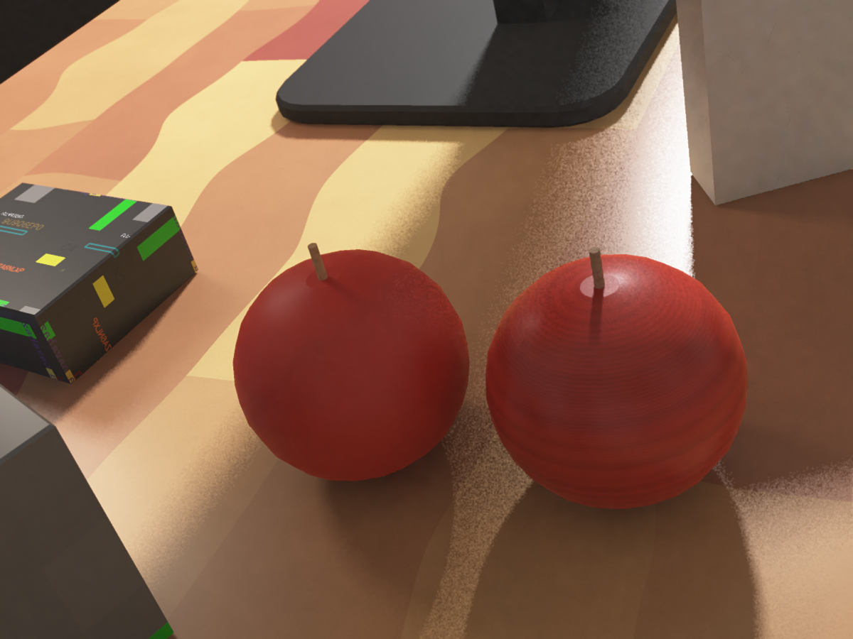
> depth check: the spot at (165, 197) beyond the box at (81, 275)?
yep
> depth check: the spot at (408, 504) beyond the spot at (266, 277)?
nope
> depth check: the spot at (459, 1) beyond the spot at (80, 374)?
yep
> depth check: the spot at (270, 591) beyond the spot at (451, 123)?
nope
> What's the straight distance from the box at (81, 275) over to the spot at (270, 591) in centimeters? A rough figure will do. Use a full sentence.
From the box at (81, 275) to the spot at (270, 591) it is 15 centimetres.
